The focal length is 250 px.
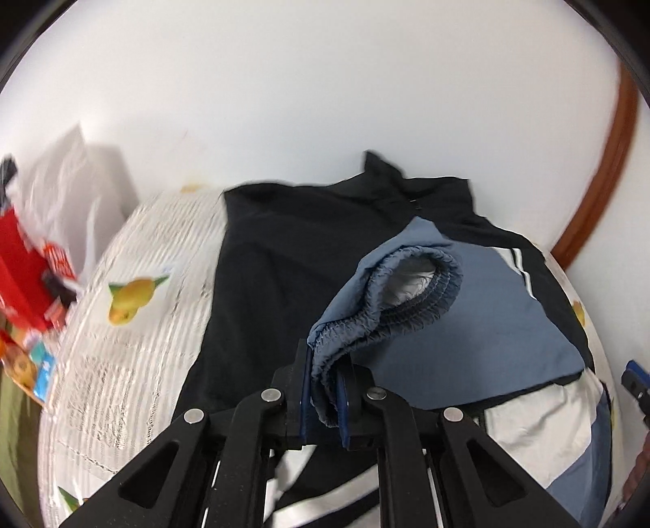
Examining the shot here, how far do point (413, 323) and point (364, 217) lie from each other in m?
0.247

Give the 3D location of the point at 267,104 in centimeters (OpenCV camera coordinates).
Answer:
(-7.5, -23.6, 26.7)

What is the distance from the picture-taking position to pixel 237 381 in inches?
6.28

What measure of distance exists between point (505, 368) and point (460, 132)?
338 millimetres

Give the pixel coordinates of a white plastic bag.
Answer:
(73, 196)

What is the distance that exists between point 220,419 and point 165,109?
0.395m

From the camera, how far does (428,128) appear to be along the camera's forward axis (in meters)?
0.294

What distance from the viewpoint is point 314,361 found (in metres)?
0.094

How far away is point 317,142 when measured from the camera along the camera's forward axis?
0.315 metres

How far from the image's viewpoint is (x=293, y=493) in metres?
0.120

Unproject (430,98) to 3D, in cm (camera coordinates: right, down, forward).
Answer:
(15.1, -25.8, 25.9)

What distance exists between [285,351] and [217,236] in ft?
0.539

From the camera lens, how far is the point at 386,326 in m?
0.090

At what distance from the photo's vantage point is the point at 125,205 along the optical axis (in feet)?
1.123

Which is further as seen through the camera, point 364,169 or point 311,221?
point 364,169

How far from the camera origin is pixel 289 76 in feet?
0.783

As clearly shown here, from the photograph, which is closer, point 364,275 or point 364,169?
point 364,275
